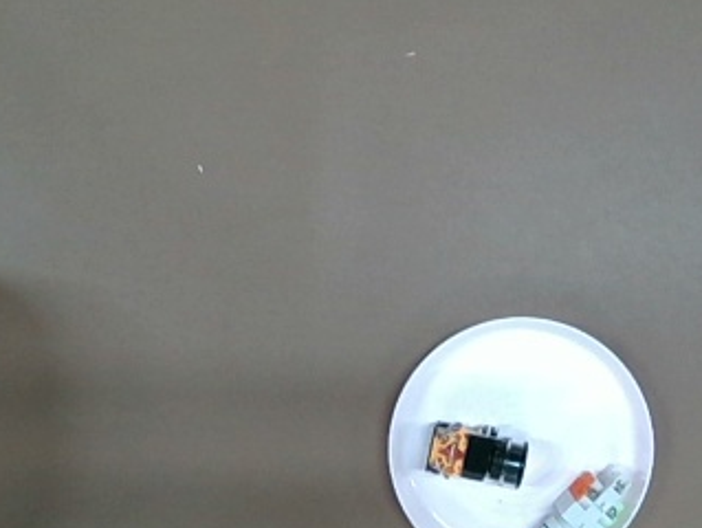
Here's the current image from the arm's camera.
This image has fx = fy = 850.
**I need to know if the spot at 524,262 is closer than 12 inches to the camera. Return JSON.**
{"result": false}

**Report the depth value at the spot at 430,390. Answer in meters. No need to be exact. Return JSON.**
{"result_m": 0.59}

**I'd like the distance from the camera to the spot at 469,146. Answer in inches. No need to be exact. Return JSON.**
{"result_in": 24}

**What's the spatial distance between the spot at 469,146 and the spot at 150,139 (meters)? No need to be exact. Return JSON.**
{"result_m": 0.22}

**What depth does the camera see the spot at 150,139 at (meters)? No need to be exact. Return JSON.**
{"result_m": 0.63}

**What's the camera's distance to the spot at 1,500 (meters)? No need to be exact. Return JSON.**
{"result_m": 0.63}

